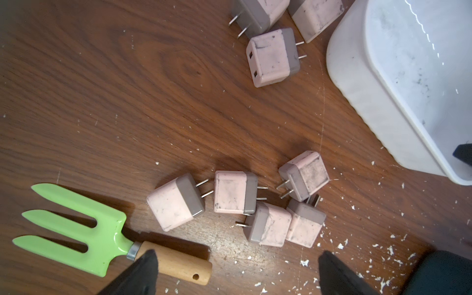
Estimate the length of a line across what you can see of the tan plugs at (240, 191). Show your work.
Physical size ≈ 4.3 cm
Opposite edges: (239, 213), (242, 171)
Size in pixels = sqrt((242 - 239)^2 + (213 - 171)^2) = 42 px
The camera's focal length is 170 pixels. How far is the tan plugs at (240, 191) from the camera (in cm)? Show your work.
Distance from the camera = focal length * physical size / size in pixels = 170 * 4.3 / 42 = 17.4 cm
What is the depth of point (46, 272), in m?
0.17
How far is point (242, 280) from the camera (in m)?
0.22
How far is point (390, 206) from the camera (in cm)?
25.8
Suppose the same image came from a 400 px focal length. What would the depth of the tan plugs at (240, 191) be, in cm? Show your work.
Distance from the camera = focal length * physical size / size in pixels = 400 * 4.3 / 42 = 41.0 cm
